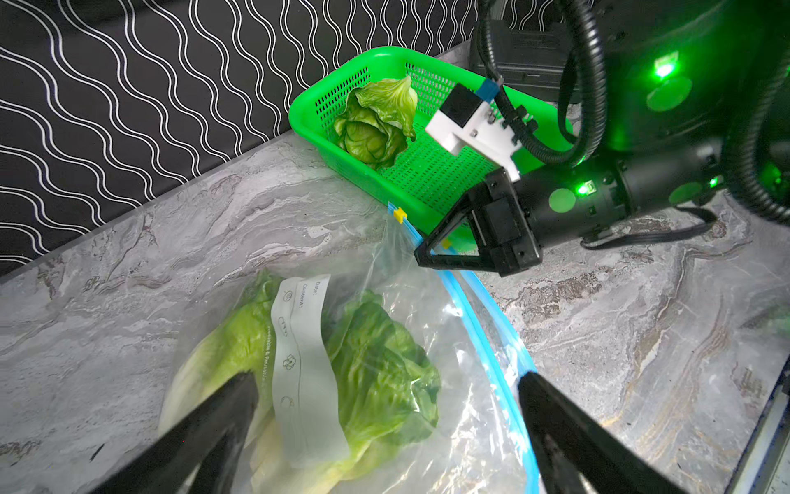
does the gripper's pointing line pass within 3.1 cm of the cabbage near x=374, y=126
Answer yes or no.
No
How far forward along the approach axis does the cabbage near x=374, y=126 sit relative to the gripper's fingertips? (Unit: centimetres)
37.0 cm
